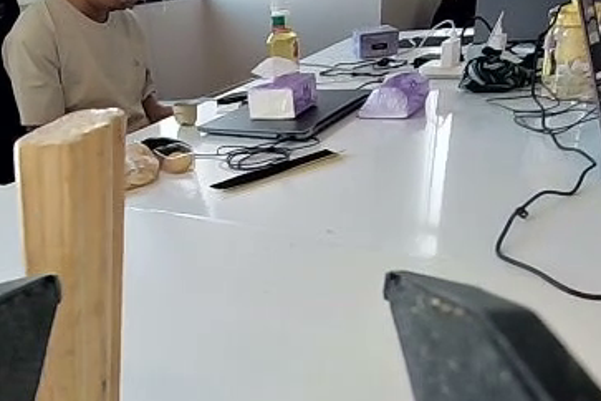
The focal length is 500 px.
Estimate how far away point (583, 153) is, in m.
0.66
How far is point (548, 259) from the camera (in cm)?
45.7
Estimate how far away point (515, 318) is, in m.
0.07
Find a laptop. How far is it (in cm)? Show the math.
Position in the image: (336, 103)
Edge pixels: (213, 134), (360, 105)
Apparent span = √((360 − 213)² + (134 − 105)²) = 150 px
Physical span ≈ 29.2 cm
Depth = focal length × physical span ÷ apparent span = 500 × 29.2 ÷ 150 = 97.3 cm
